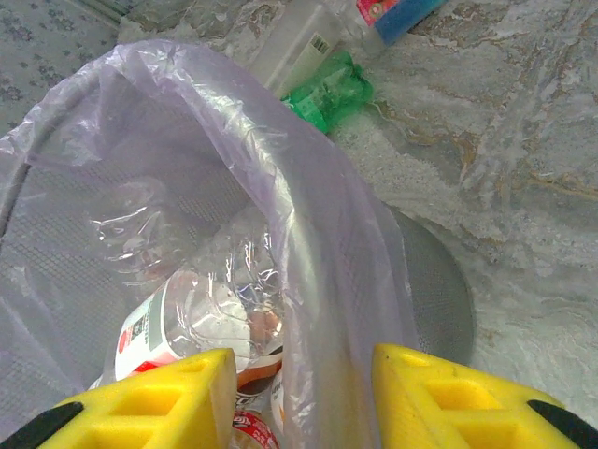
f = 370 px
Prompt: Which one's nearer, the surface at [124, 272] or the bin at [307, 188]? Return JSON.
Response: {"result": "bin at [307, 188]"}

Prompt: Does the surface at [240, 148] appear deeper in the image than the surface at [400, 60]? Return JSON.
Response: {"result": false}

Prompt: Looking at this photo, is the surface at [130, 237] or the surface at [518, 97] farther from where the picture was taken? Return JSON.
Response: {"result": "surface at [518, 97]"}

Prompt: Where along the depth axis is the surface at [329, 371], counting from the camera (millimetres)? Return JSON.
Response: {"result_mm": 80}

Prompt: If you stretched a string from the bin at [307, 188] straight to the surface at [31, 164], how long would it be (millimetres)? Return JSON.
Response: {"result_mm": 176}

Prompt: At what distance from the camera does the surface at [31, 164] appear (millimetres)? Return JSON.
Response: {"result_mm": 190}

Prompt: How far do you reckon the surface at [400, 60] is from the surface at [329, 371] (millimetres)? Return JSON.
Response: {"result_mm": 380}

